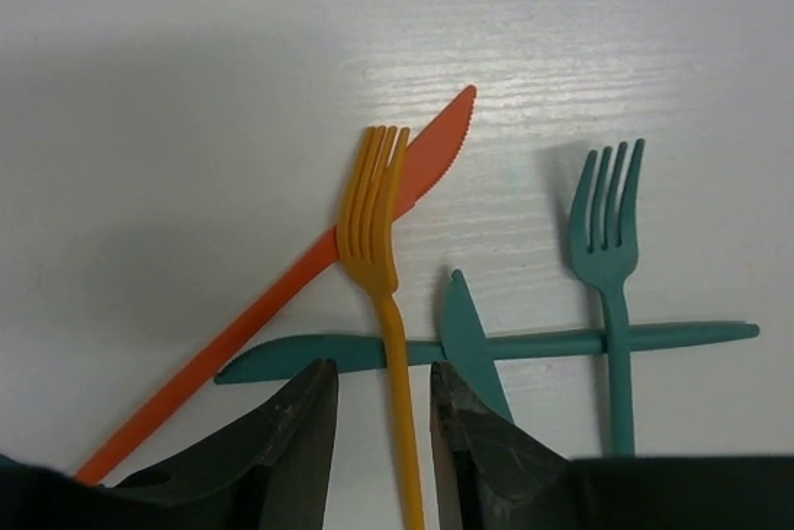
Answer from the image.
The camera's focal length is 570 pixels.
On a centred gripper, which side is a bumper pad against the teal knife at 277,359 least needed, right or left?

Right.

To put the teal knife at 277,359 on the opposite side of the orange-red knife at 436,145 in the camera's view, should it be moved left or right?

Right.

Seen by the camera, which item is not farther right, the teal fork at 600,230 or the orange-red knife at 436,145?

The orange-red knife.

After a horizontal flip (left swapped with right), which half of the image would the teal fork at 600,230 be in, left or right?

Left.

